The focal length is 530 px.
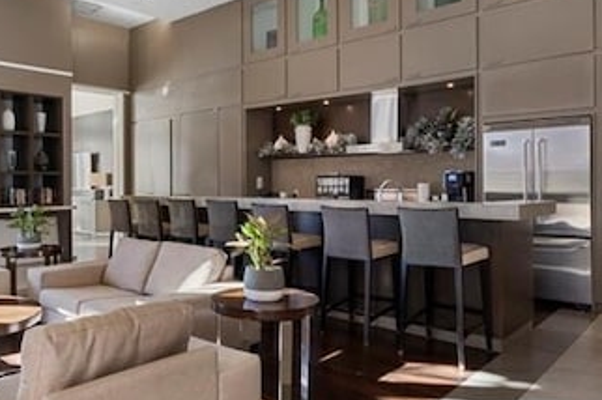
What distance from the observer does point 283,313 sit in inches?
106

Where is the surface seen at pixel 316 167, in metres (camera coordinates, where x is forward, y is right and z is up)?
(7.50, 0.17, 0.46)

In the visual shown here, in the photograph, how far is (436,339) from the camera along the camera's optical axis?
445 cm

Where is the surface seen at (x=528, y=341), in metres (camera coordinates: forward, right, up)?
(4.44, 1.68, -1.07)

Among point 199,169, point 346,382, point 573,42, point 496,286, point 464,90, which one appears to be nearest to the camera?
point 346,382

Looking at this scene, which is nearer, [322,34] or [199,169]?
[322,34]

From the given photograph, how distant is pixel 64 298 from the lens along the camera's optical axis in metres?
3.67

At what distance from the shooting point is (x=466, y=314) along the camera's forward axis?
14.6 ft

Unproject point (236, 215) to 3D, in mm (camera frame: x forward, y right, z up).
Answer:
(5186, -656, -151)

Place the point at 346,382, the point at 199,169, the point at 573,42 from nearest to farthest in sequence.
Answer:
the point at 346,382 < the point at 573,42 < the point at 199,169

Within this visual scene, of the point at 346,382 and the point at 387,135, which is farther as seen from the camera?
the point at 387,135

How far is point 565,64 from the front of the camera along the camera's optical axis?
5313 mm

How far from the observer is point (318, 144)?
7058mm

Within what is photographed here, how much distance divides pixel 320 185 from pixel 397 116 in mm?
1375

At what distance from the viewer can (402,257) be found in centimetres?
409

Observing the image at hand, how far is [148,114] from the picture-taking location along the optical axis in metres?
9.02

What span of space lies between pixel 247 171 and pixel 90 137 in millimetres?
6495

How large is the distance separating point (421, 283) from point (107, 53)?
6.97 meters

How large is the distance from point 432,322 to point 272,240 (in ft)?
6.70

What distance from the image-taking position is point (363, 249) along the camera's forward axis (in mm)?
4221

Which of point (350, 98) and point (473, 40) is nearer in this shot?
point (473, 40)

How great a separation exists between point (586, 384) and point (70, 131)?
22.7 ft

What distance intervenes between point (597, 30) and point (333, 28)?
275 centimetres
